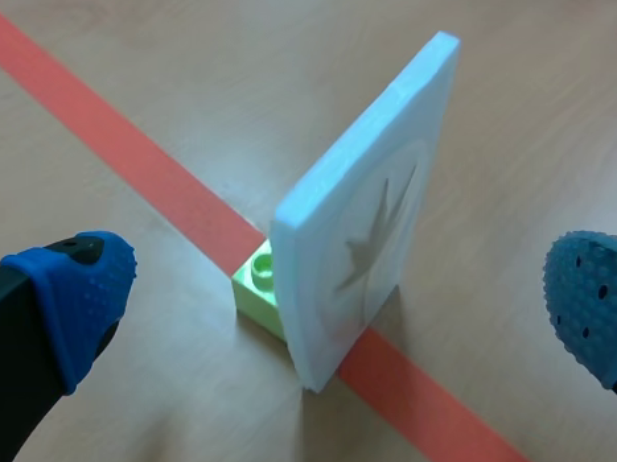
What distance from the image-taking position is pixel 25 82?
0.199 metres

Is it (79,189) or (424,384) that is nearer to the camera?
(424,384)

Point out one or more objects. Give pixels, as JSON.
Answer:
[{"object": "green brick", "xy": [263, 287]}]

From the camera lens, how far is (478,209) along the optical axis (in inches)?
7.12

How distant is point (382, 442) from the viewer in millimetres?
137

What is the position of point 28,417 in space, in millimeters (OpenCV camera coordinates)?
(-46, 31, 84)

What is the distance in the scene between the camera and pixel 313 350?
116 millimetres

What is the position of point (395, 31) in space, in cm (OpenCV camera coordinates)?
(3.9, -8.9, 23.1)

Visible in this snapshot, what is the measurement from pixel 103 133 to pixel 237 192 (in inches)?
2.20

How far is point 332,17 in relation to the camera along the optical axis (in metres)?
0.233

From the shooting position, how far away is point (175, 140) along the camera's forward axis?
0.188 meters

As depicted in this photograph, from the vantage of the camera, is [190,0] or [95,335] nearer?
[95,335]

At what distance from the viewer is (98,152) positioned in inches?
7.19

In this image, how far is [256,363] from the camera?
14.6cm

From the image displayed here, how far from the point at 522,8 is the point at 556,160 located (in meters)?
0.094

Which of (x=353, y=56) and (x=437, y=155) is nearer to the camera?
(x=437, y=155)

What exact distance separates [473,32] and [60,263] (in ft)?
0.691

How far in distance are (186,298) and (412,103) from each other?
0.093 metres
